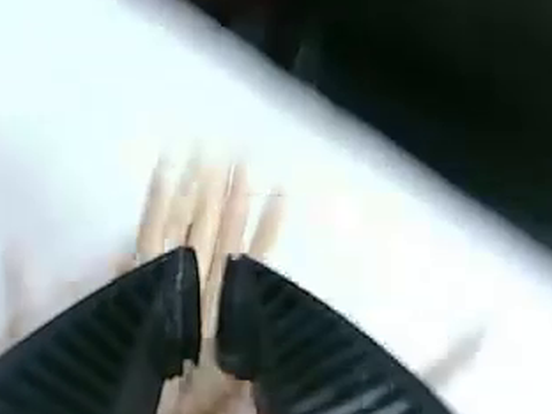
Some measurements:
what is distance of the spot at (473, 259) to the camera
464 mm
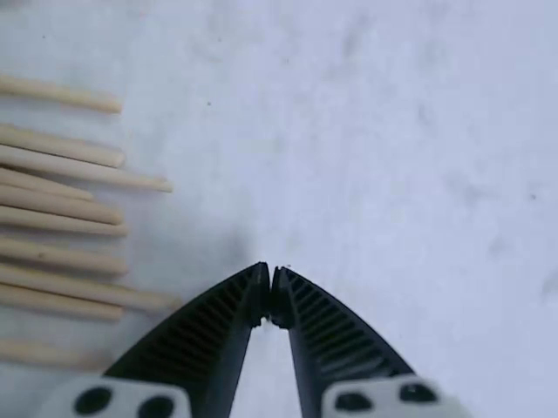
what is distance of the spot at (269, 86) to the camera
149 mm
